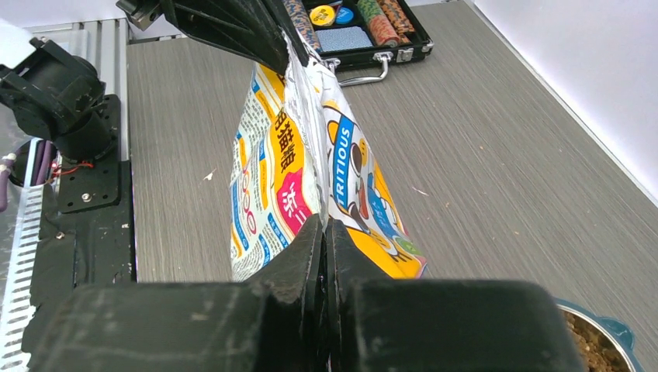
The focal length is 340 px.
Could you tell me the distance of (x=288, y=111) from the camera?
21.0cm

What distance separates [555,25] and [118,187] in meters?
0.76

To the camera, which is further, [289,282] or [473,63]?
[473,63]

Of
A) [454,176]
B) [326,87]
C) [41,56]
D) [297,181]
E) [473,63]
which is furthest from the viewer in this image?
[473,63]

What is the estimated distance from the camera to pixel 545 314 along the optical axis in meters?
0.03

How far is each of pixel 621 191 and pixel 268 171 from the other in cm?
54.6

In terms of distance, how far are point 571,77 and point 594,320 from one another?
452 mm

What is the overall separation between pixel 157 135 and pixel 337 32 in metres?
0.36

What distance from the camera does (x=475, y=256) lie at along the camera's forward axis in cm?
42.6

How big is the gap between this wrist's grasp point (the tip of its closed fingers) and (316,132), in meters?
0.06

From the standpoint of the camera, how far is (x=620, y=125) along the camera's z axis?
53.2 cm

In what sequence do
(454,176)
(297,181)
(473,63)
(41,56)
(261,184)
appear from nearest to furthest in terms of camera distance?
(297,181) → (261,184) → (41,56) → (454,176) → (473,63)

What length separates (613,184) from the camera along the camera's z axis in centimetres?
50.2

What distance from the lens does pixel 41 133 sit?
376 millimetres

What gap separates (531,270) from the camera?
1.381ft

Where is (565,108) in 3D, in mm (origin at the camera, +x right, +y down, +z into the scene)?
(413, -139, 585)

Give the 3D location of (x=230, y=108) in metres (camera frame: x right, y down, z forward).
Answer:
(-0.158, -0.125, 0.530)

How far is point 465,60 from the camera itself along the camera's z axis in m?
0.64

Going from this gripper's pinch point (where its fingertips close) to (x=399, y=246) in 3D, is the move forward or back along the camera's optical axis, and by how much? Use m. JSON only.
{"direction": "forward", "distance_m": 0.065}

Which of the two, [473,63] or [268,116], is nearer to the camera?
[268,116]

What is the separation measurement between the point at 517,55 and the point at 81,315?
785mm

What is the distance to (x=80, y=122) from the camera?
1.320ft

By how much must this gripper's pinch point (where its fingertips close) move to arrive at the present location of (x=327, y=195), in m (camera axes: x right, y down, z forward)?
(0.002, -0.012, 0.022)

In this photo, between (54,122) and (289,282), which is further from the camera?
(54,122)

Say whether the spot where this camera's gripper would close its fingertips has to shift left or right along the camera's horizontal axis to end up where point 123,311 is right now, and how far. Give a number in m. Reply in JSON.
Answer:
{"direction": "left", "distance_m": 0.017}

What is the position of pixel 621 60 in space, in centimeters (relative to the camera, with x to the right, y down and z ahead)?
(44.8, -19.6, 51.2)

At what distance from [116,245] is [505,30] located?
796 mm
